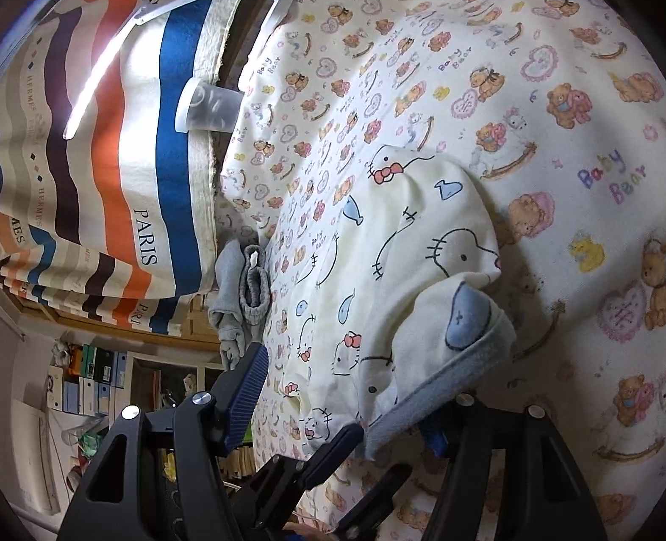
Input: the depth at the point at (433, 419)?
[A] 1.4 in
[B] 2.9 in
Output: [B] 2.9 in
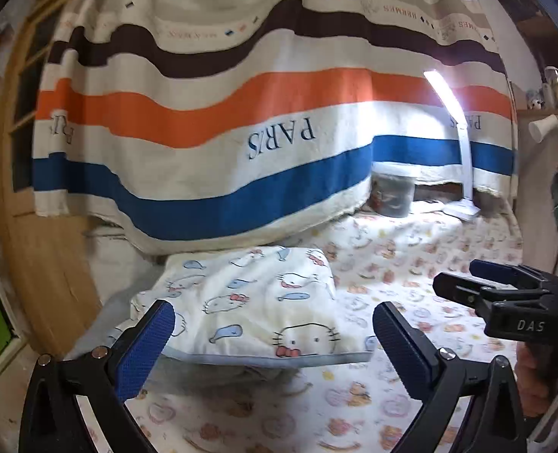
Input: the depth at the point at (399, 313)?
[A] 3.5 in
[B] 7.0 in
Output: [A] 3.5 in
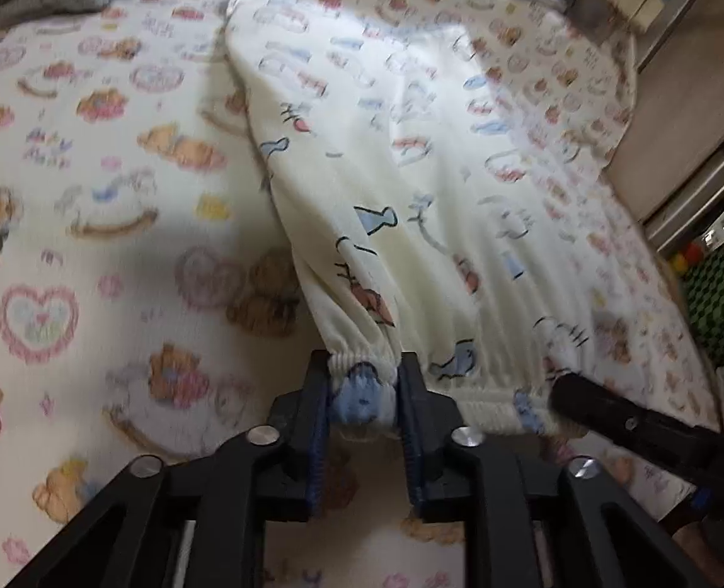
Input: the depth at the point at (313, 281)?
[A] 11.5 in
[B] 5.3 in
Output: [B] 5.3 in
